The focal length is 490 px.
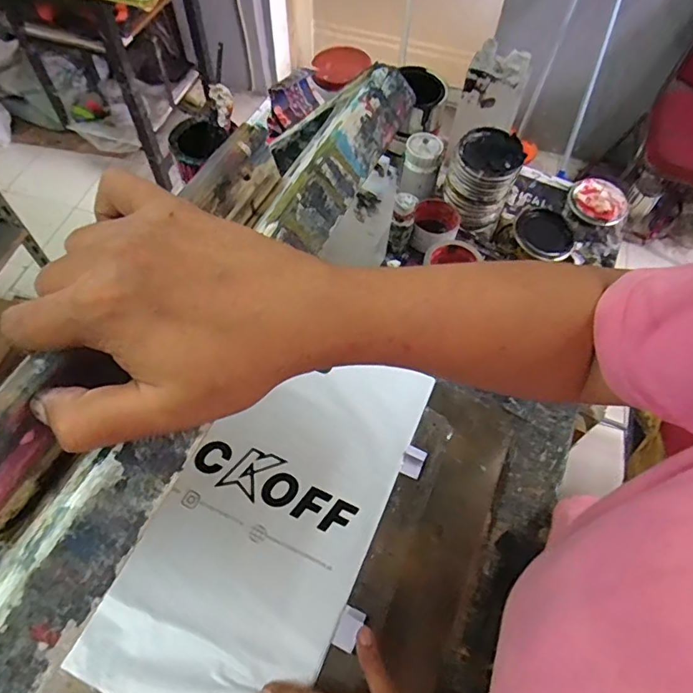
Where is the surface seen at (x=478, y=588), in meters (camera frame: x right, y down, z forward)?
(0.162, 0.296, 0.605)

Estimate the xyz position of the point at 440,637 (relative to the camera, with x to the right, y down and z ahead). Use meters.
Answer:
(0.111, 0.339, 0.580)

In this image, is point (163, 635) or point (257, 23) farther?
point (257, 23)

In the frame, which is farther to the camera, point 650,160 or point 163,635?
point 650,160

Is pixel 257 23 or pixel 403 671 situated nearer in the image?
pixel 403 671

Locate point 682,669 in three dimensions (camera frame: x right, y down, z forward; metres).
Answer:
(0.148, 0.143, 0.217)

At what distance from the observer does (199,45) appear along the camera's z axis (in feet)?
6.55

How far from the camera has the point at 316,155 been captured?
30.1cm

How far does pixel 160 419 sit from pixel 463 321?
16.5 cm

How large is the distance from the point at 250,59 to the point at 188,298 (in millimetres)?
2477

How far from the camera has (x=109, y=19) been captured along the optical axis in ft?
4.90

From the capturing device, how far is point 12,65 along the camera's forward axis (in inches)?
81.31

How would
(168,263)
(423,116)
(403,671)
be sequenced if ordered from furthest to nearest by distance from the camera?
(423,116) > (403,671) > (168,263)

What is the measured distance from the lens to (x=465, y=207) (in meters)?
0.81

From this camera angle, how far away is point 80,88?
1.91m

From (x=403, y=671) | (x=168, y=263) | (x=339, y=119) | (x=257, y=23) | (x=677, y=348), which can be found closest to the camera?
(x=168, y=263)

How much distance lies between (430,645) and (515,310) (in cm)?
46.5

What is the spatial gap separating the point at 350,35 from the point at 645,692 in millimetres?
2538

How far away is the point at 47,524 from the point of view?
0.20 metres

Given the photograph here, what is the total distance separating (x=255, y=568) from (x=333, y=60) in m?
0.79

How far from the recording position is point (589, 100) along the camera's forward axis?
188.6cm

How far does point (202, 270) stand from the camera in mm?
216

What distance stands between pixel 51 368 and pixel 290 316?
0.338ft
